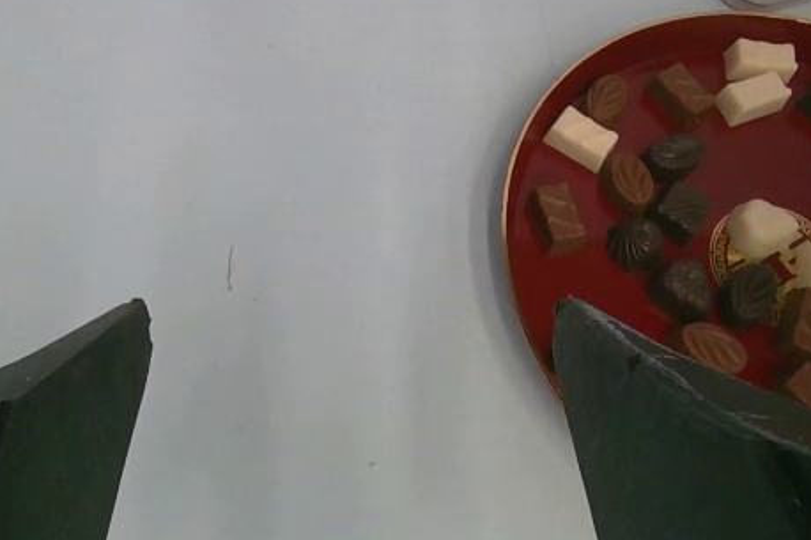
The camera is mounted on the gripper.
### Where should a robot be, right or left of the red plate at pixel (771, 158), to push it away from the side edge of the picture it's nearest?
right

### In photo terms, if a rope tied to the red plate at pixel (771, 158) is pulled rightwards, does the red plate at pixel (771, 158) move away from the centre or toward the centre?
away from the centre

